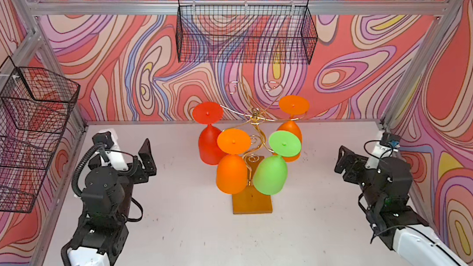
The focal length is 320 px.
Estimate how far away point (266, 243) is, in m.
0.924
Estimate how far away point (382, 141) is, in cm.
72.7
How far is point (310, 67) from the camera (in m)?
1.130
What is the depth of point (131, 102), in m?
1.214
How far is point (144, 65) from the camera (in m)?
1.100
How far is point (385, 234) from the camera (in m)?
0.626
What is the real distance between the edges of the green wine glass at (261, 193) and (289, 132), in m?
0.185
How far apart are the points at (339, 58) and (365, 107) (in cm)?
27.3
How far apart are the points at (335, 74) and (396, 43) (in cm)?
20.7
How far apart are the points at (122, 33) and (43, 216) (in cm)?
63.0
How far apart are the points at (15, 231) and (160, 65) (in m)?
0.660
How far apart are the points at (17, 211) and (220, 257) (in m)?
0.512
